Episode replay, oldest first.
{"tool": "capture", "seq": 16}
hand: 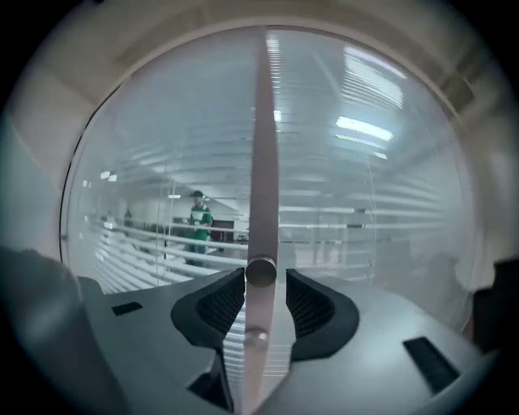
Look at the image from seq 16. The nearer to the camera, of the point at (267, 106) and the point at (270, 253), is the point at (270, 253).
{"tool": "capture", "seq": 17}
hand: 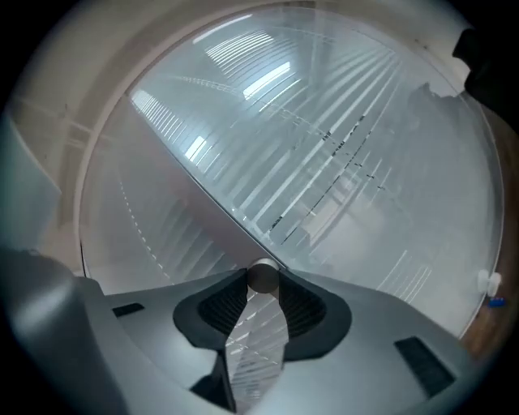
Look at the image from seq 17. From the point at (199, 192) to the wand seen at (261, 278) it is 11 cm.
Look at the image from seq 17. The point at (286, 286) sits 9 cm from the camera.
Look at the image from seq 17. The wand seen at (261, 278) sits 10 cm from the camera.
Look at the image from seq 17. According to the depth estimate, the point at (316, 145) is 14 cm from the camera.
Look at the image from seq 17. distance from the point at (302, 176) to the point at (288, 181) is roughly 2 cm
